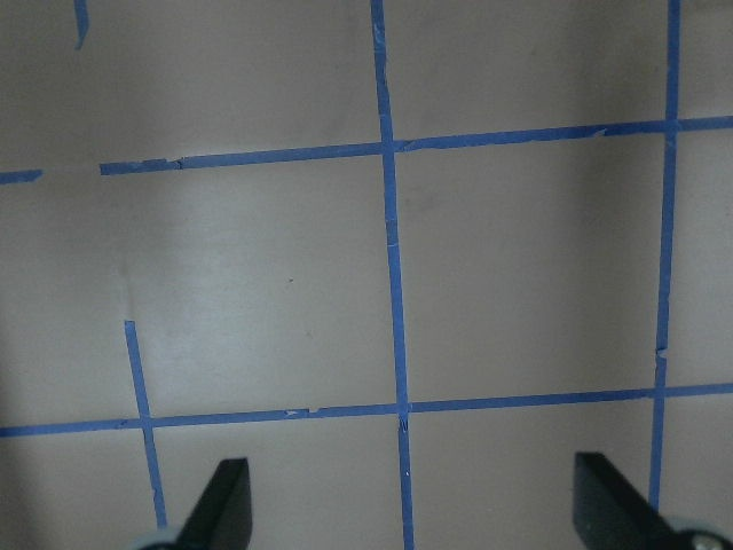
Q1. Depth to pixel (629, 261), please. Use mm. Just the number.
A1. 469

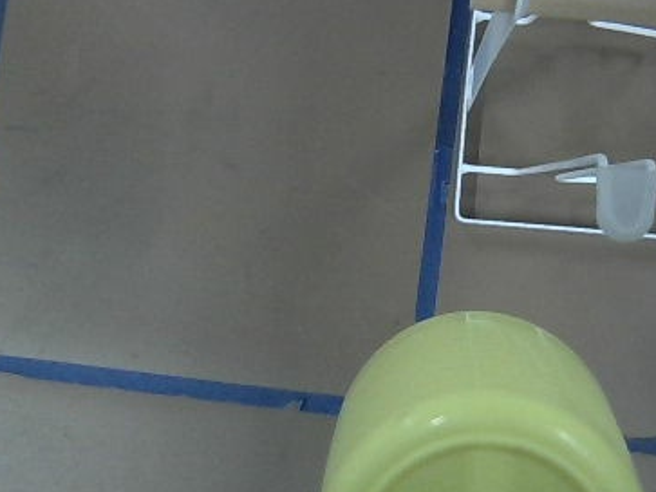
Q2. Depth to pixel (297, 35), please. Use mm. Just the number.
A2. 434

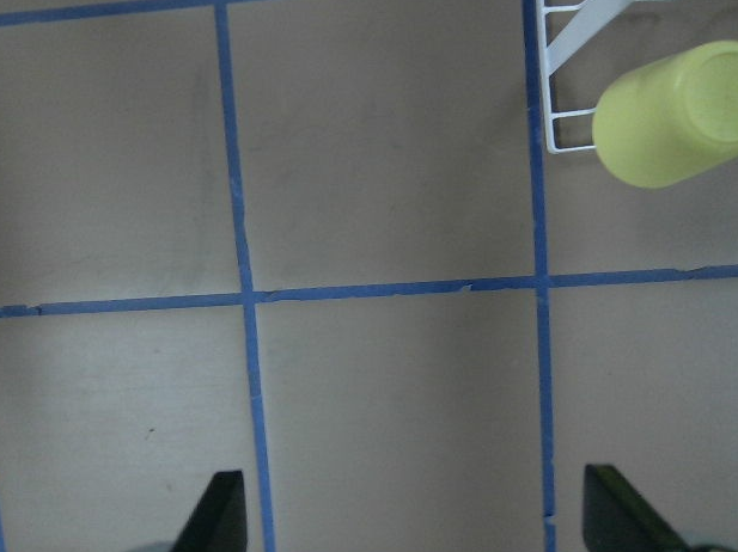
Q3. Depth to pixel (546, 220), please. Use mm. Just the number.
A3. 435

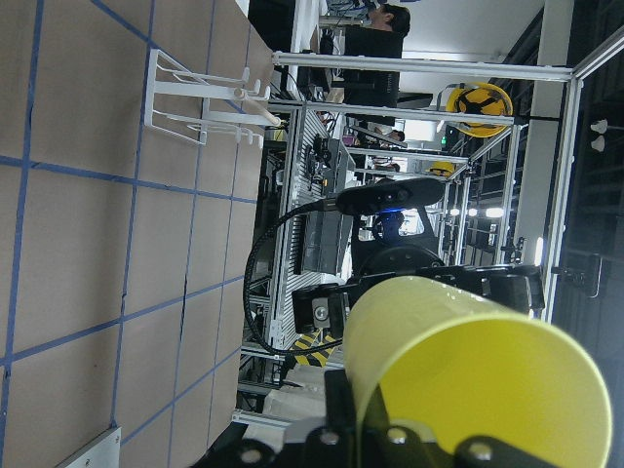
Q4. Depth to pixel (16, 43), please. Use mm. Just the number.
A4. 507

